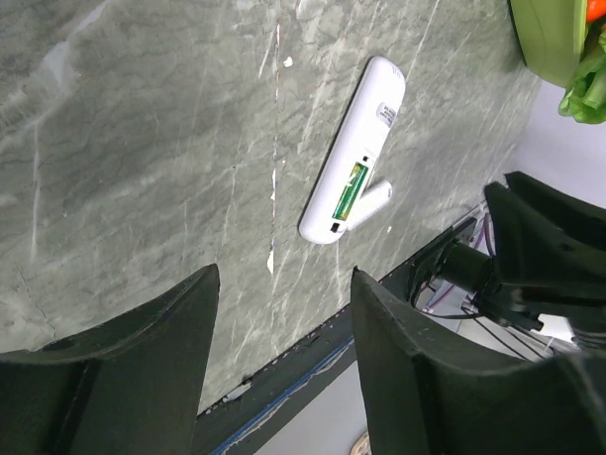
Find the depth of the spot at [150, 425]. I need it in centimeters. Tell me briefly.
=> In camera coordinates, the spot at [150, 425] has a depth of 8.2 centimeters.
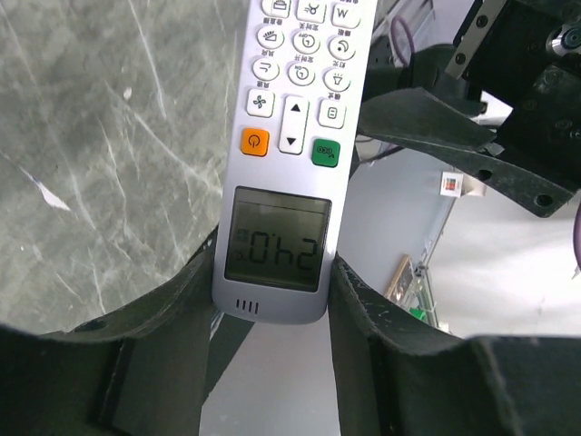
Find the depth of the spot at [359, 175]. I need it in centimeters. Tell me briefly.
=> In camera coordinates, the spot at [359, 175] has a depth of 52.2 centimeters.
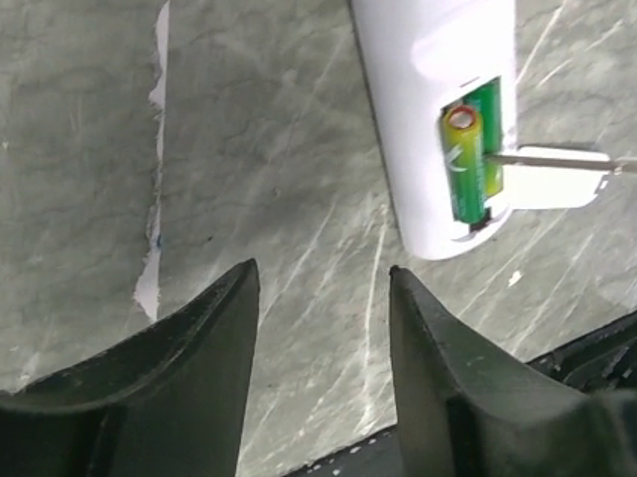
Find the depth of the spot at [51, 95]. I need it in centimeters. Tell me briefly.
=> In camera coordinates, the spot at [51, 95] has a depth of 12.1 centimeters.
